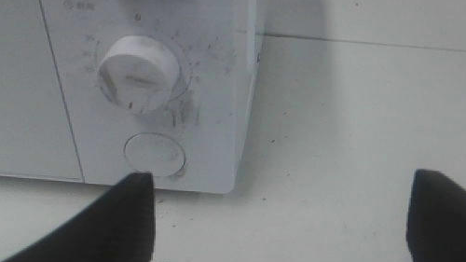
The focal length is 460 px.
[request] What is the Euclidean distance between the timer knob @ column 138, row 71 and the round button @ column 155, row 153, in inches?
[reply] roughly 2.7 in
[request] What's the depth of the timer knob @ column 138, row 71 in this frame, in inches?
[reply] Close to 8.9 in.
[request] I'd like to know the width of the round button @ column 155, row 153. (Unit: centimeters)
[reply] Approximately 3.6 cm.
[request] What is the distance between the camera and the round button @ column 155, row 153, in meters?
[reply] Roughly 0.275 m from the viewpoint.
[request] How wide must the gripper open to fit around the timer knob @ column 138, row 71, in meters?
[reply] Somewhere near 0.035 m.
